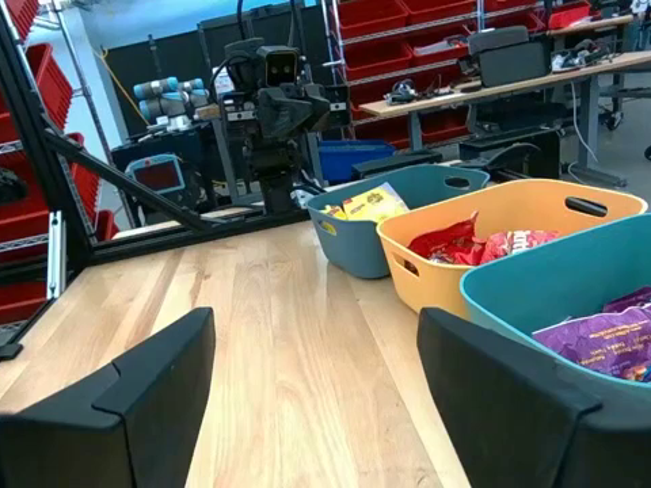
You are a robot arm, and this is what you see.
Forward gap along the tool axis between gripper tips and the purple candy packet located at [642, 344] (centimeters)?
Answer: 11.6 centimeters
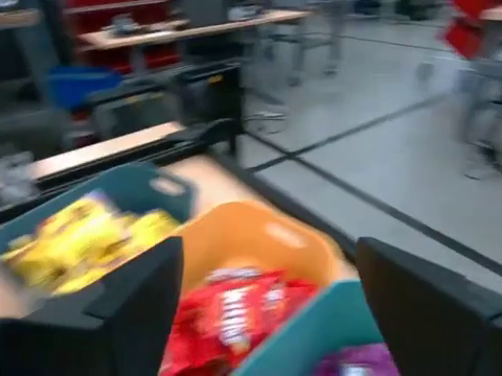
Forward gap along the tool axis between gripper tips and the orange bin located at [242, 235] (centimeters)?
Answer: 24.3 centimeters
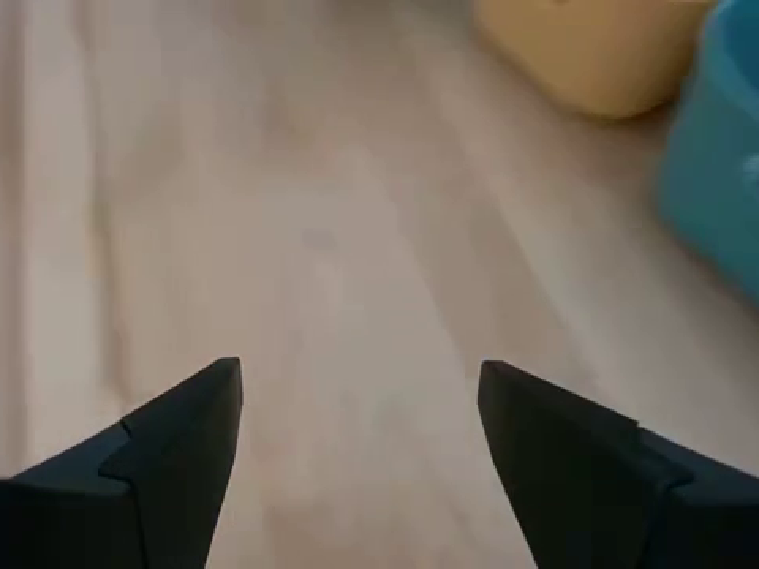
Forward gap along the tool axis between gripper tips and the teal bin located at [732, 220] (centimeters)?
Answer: 8.4 centimeters
